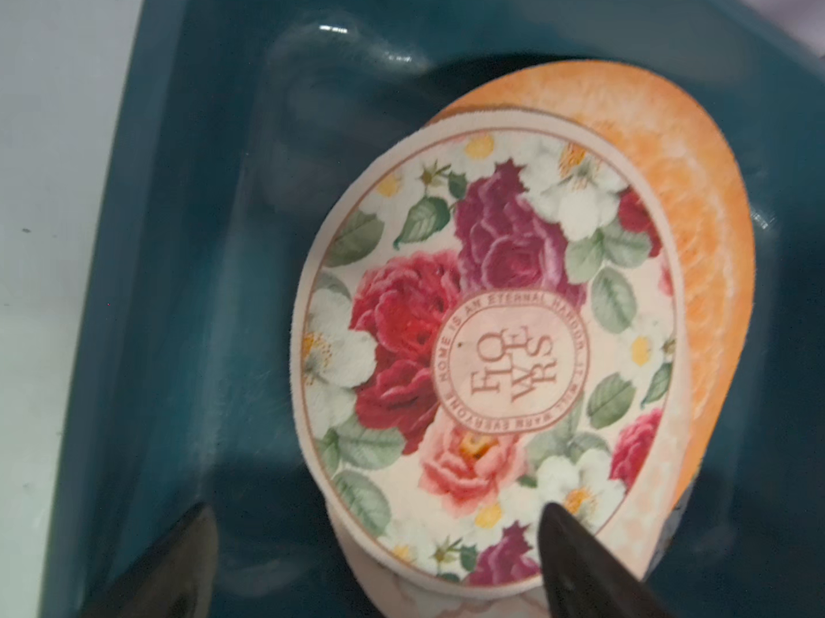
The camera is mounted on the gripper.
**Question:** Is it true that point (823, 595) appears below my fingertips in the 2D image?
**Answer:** yes

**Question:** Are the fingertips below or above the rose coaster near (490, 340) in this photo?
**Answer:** below

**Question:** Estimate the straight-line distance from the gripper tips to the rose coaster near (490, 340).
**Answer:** 80mm

